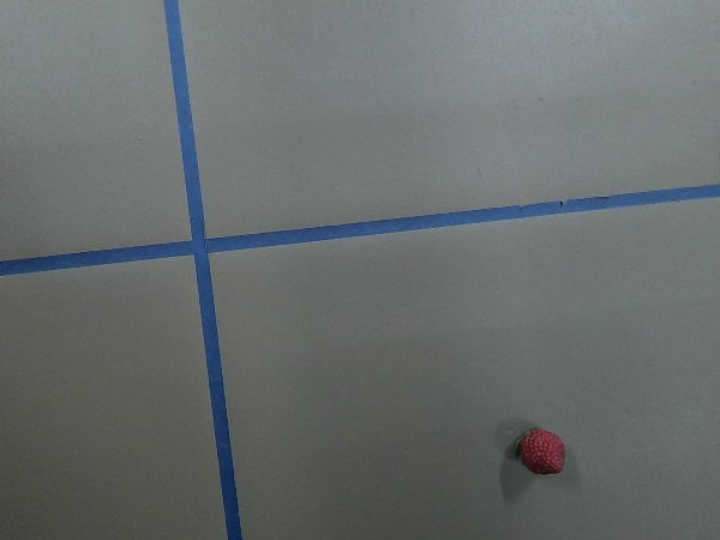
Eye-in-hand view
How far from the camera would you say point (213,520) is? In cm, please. Approximately 38.9 centimetres.
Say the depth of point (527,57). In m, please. Approximately 0.418 metres.
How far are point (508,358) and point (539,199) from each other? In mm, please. Approximately 120 millimetres.
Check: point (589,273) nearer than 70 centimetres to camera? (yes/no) Yes.
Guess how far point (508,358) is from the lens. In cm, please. Approximately 41.4 centimetres.
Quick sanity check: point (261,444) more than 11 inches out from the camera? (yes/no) Yes.
